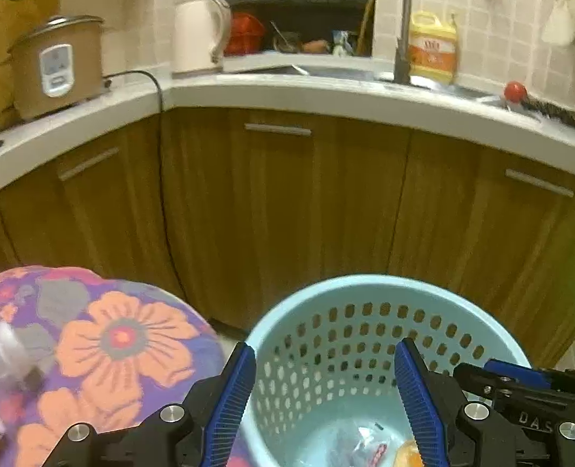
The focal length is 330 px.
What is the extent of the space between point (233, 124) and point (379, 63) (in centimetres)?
59.6

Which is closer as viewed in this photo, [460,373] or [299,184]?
[460,373]

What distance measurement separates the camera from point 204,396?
0.09 metres

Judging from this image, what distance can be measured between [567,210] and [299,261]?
0.58 meters

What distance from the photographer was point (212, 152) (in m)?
0.71

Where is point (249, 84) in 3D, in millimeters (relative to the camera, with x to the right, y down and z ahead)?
(-78, -285, 588)

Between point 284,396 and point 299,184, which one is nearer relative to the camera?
point 284,396

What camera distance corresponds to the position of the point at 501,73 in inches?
31.33

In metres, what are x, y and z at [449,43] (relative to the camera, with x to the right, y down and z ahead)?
(0.452, -0.577, 0.778)

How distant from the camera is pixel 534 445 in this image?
5.4 centimetres

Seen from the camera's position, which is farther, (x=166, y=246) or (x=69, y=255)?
(x=166, y=246)

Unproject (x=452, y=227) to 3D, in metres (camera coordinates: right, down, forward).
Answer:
(0.306, -0.016, 0.566)

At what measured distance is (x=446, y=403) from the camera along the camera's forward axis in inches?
2.94

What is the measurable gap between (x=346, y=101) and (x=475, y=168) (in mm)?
249

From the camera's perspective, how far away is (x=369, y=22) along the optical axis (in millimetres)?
917

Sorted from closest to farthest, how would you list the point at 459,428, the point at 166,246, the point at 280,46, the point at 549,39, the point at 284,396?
the point at 459,428, the point at 284,396, the point at 549,39, the point at 166,246, the point at 280,46

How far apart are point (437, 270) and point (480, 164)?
0.24 metres

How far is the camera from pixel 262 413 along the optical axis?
25.8 cm

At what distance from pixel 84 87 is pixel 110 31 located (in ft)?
1.79

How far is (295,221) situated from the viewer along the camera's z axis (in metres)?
0.71

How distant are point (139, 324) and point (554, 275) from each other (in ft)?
2.29

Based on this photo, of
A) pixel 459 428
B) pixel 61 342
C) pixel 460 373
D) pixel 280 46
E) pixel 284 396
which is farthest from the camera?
pixel 280 46

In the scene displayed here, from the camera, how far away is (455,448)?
59 millimetres
